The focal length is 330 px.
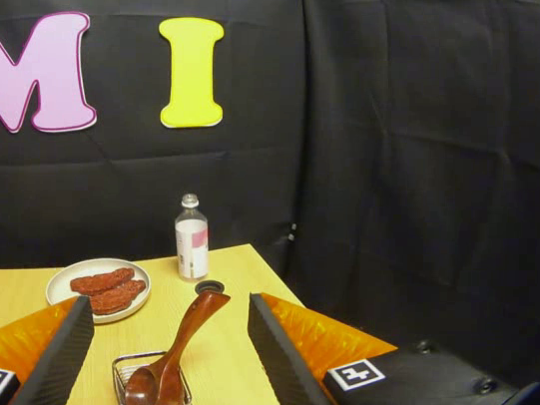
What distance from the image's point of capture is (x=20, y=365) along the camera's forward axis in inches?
2.71

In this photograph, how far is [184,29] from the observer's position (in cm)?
66.6

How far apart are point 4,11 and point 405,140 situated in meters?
1.023

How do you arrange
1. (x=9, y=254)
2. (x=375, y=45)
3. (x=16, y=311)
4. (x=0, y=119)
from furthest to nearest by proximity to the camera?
(x=375, y=45) → (x=9, y=254) → (x=0, y=119) → (x=16, y=311)

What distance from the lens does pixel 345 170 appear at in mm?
889

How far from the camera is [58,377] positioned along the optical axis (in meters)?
0.079

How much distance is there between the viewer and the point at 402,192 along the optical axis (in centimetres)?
77.6

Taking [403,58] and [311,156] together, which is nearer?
[403,58]

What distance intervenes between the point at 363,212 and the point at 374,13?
1.998 feet

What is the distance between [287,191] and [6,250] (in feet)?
2.762

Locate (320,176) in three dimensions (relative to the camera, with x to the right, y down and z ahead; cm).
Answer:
(15.5, -8.5, 95.5)

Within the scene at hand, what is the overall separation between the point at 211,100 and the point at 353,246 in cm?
60.9

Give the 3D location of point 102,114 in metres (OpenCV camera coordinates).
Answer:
(-0.376, -0.227, 0.630)

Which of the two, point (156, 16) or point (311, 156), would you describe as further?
point (311, 156)

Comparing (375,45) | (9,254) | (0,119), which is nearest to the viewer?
(0,119)

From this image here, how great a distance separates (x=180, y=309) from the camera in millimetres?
529

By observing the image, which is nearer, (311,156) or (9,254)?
(9,254)

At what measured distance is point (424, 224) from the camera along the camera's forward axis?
2.430ft

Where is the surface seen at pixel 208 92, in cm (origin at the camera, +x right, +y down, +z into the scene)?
(-14.8, -31.6, 75.7)

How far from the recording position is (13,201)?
0.575 metres

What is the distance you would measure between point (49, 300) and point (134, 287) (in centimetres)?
16.5

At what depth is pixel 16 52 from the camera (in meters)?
0.458

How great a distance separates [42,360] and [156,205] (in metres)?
0.746
